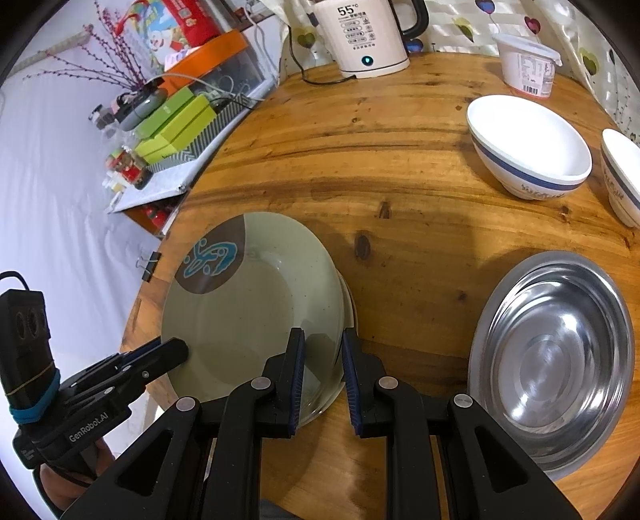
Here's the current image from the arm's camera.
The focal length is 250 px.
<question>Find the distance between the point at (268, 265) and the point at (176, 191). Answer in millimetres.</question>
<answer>414</answer>
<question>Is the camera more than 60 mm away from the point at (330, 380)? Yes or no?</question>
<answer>yes</answer>
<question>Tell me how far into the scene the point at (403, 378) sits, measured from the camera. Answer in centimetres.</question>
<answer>13.8</answer>
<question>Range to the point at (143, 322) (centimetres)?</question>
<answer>27.4</answer>
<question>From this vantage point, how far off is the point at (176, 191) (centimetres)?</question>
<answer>43.2</answer>
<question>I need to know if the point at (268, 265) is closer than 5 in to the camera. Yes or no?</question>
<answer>no</answer>
